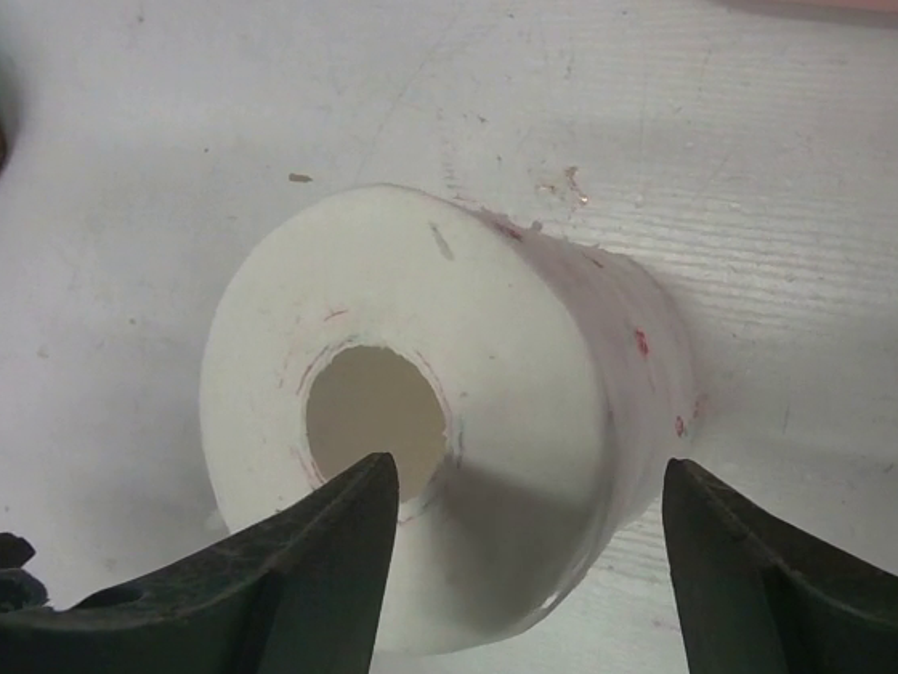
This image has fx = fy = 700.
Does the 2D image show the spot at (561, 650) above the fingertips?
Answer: No
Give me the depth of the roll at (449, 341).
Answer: 6.0 inches
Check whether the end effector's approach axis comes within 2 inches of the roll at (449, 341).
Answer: Yes
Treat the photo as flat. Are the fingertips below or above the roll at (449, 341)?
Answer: Below
